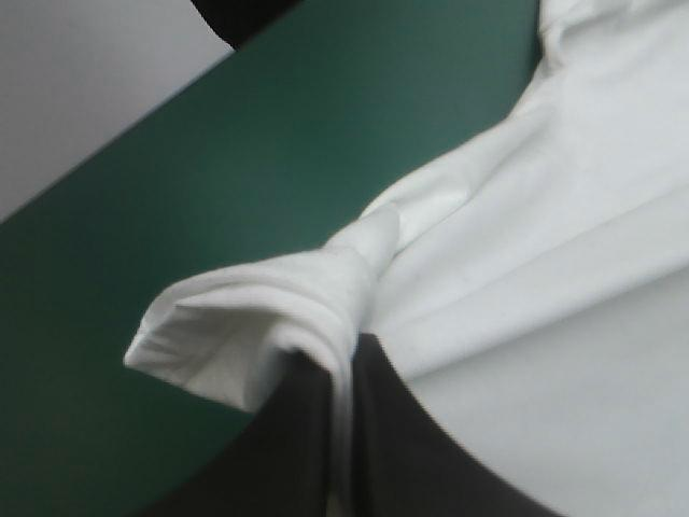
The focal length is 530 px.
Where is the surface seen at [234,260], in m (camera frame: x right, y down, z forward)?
(-0.077, 0.020, 0.387)

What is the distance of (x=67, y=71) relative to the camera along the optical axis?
60.45 inches

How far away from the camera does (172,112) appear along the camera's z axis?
1.444 ft

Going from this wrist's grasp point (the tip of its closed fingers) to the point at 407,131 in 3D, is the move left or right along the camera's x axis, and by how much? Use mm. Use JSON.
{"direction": "right", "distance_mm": 49}

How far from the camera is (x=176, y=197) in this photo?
41.3cm

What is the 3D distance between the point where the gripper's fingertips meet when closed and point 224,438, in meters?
0.260

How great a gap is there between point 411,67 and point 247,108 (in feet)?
0.440

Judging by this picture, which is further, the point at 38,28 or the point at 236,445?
the point at 38,28

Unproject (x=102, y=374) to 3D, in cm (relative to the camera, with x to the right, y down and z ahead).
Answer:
(-16.6, 10.0, 37.6)

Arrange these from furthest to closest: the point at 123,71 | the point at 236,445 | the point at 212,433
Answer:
the point at 123,71, the point at 212,433, the point at 236,445

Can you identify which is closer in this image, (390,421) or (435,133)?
(390,421)

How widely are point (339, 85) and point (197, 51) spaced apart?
47.25 inches

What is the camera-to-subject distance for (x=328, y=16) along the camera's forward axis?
444 mm

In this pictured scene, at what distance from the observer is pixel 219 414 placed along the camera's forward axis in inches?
13.87

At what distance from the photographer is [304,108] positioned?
1.374ft

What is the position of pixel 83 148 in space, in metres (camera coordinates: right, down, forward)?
(-0.688, -0.225, 1.439)

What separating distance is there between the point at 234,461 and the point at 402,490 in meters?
0.022

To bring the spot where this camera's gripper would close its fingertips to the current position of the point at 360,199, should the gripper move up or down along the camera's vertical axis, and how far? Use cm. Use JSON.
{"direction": "up", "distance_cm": 5.5}

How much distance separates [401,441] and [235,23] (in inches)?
27.14

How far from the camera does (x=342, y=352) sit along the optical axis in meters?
0.106

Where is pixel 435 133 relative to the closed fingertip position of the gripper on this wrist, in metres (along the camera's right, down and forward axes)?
(0.068, -0.104, 0.272)

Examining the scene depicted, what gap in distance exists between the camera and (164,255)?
15.67 inches

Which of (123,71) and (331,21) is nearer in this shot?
(331,21)

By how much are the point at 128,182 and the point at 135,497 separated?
0.745 feet

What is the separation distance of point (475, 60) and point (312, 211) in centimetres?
16.9

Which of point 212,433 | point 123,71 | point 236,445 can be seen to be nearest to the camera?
point 236,445

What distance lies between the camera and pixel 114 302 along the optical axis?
0.392m
